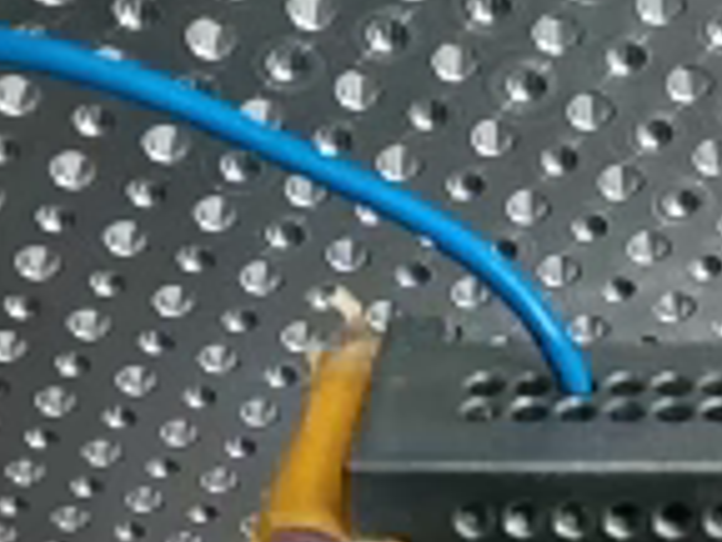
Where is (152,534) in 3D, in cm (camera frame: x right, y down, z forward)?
(-5.1, 6.6, 39.8)

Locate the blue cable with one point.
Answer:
(102, 82)

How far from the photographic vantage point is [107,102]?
0.971 feet

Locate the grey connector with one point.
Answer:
(624,454)

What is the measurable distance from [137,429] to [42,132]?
0.091 metres

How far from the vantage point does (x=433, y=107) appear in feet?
0.973

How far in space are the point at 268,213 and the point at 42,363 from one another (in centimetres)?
7.1

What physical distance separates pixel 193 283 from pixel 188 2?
7.4 cm

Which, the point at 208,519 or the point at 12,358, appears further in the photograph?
the point at 208,519

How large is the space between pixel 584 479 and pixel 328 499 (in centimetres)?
2.0

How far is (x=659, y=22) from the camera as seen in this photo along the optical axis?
273 mm

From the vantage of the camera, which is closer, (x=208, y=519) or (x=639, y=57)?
(x=639, y=57)

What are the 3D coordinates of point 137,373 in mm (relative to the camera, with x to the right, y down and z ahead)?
(-50, 23, 358)

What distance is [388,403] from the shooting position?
118 millimetres

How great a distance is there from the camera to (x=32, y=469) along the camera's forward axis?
0.385 meters

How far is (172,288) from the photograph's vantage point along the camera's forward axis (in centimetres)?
33.7

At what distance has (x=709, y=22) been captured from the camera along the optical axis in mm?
273

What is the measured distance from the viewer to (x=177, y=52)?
0.287 meters
